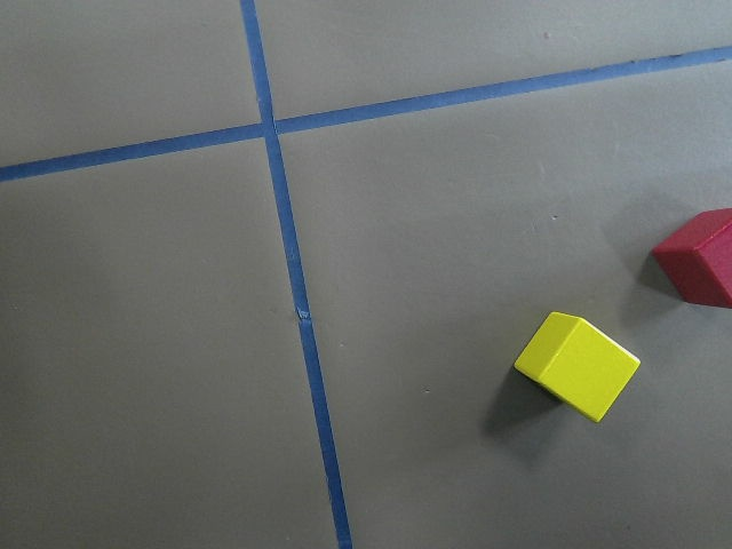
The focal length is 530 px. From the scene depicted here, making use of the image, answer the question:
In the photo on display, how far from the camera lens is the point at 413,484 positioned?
38.3 centimetres

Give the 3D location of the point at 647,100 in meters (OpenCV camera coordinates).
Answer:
(0.203, -0.128, 0.383)

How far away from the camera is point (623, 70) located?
382 mm

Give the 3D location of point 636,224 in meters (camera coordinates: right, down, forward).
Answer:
(0.195, -0.038, 0.385)

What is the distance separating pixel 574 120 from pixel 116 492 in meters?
0.420

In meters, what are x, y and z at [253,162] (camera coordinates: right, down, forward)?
(-0.079, -0.081, 0.374)

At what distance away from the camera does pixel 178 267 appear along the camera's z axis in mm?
373

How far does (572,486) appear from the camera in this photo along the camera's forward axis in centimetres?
38.7

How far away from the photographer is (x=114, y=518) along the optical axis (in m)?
0.375

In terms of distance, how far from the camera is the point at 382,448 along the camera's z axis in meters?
0.381

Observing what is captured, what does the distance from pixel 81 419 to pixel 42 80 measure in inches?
9.35

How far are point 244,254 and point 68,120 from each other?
6.01 inches

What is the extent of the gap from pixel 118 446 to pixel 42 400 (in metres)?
0.061

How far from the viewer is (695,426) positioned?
38.9 cm

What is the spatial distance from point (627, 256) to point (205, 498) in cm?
34.8

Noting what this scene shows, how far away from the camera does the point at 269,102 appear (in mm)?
373

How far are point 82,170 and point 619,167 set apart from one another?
0.380 m

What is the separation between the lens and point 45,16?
1.202 feet
